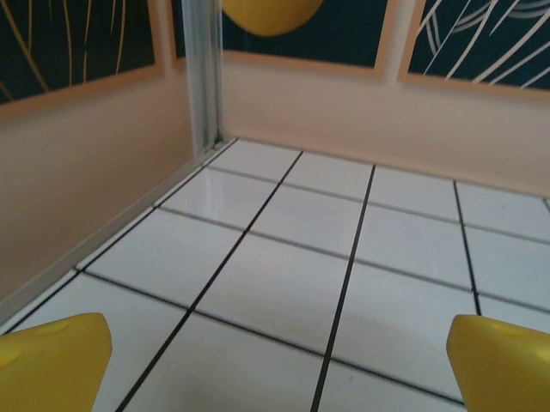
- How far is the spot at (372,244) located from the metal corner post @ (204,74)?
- 34.9 centimetres.
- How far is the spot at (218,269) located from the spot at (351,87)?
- 31.8 centimetres.
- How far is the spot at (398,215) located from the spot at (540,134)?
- 22.4 centimetres.
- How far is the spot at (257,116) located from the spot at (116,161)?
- 23.1 centimetres.
